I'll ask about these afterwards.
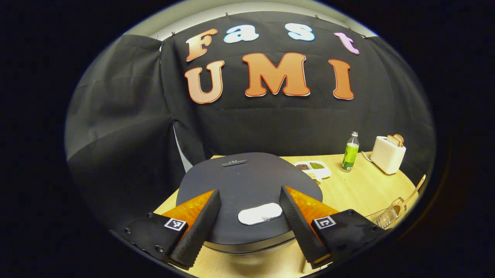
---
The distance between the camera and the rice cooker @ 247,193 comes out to 15.9 centimetres.
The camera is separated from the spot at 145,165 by 58.4 centimetres.
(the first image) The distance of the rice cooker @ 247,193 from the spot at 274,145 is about 60.8 centimetres.
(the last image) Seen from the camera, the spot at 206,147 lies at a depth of 96.3 centimetres.
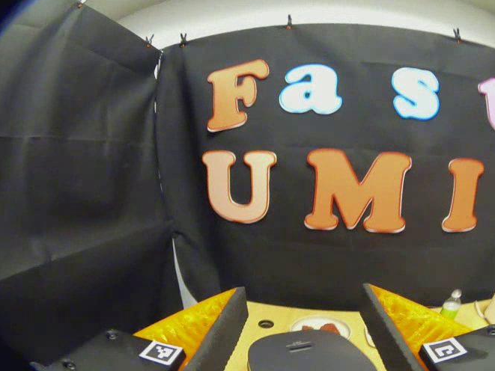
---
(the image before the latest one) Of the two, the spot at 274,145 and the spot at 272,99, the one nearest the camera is the spot at 272,99.
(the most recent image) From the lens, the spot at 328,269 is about 81.9 centimetres away.
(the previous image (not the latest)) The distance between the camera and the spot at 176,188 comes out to 86.2 centimetres.
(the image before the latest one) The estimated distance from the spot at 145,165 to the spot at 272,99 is 92.6 centimetres.
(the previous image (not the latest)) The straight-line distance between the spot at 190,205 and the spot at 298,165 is 54.9 centimetres.
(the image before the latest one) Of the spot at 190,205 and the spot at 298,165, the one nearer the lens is the spot at 190,205.
